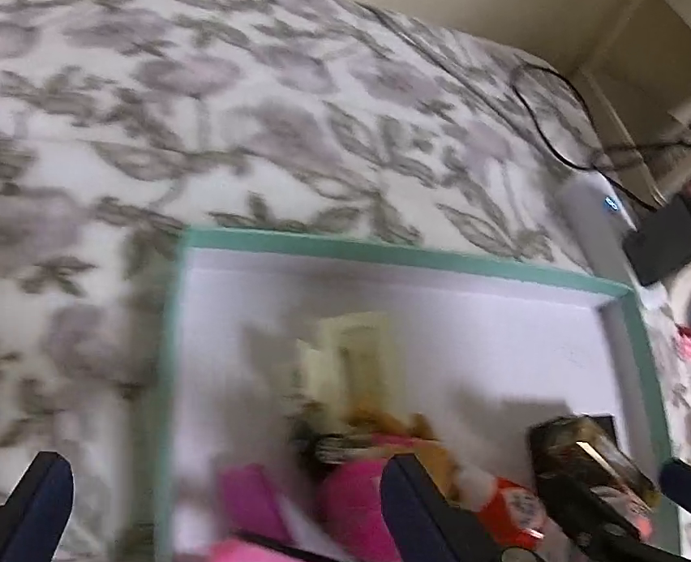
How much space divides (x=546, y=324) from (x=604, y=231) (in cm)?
10.3

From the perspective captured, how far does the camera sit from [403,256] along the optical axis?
245mm

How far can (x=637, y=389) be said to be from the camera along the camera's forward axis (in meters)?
0.287

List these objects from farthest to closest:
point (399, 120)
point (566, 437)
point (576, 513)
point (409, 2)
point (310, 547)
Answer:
point (409, 2) > point (399, 120) > point (566, 437) > point (310, 547) > point (576, 513)

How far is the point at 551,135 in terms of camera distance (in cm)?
42.3

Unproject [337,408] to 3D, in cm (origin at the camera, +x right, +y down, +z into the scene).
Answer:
(-0.2, 4.9, 18.9)

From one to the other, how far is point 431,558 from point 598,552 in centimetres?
9.0

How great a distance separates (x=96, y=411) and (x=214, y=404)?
0.163 ft

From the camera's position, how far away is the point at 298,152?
0.942ft

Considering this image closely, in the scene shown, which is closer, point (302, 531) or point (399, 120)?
point (302, 531)

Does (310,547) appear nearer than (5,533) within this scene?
No

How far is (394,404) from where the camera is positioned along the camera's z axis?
0.193 metres

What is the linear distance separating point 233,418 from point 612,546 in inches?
6.12

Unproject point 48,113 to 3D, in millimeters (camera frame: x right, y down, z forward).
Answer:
(-165, -103, 240)

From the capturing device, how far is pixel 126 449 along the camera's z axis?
0.582 feet

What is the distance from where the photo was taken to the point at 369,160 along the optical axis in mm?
305

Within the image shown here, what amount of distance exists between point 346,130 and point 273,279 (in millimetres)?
127

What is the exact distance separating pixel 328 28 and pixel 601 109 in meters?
0.355

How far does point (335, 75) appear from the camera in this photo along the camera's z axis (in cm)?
34.2

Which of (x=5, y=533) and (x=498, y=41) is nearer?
(x=5, y=533)

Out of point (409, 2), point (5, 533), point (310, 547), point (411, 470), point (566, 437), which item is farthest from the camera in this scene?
point (409, 2)

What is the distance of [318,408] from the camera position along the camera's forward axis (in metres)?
0.188

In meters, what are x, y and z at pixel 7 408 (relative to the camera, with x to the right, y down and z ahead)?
(-0.136, 0.051, 0.165)
